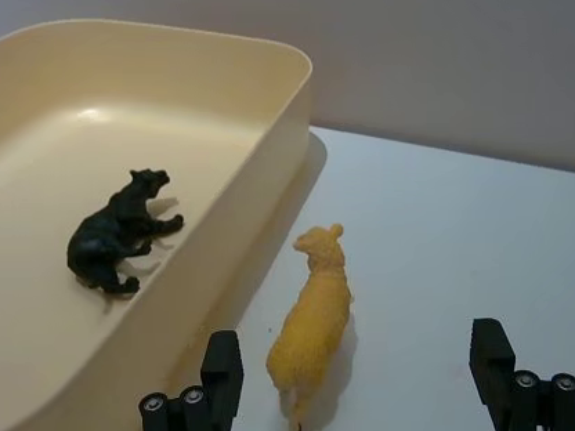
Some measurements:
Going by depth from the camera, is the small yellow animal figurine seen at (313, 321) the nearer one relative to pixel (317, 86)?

yes

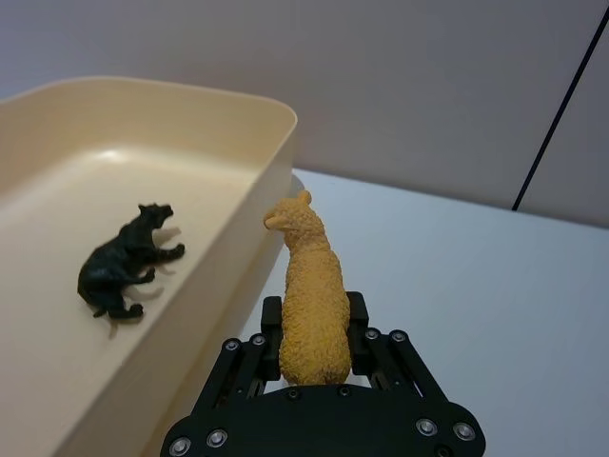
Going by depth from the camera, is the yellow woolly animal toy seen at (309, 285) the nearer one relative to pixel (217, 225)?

yes

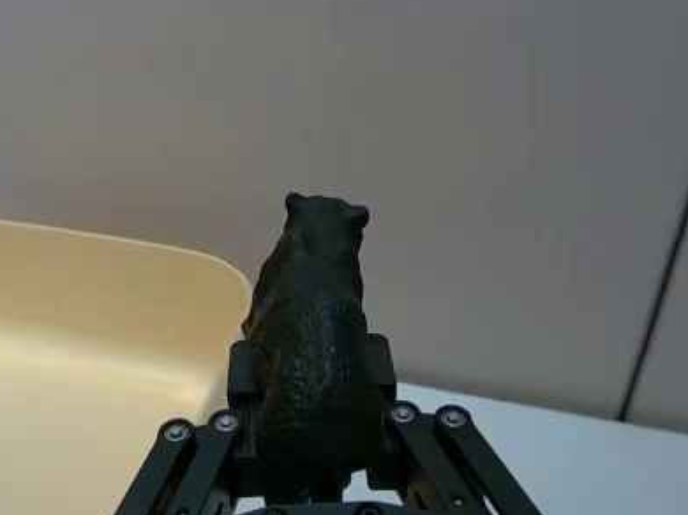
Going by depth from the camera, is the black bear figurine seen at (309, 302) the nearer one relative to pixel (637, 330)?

yes

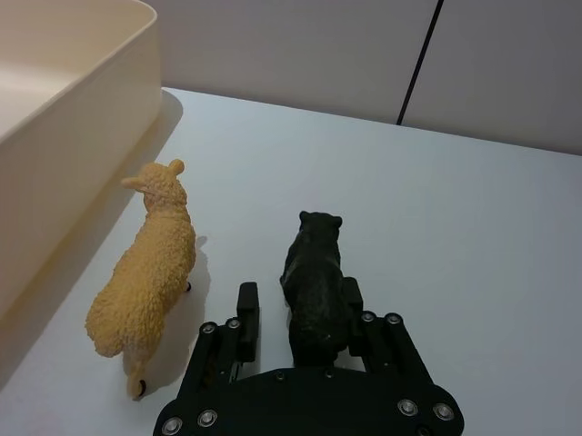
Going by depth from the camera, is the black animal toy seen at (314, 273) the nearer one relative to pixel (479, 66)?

yes

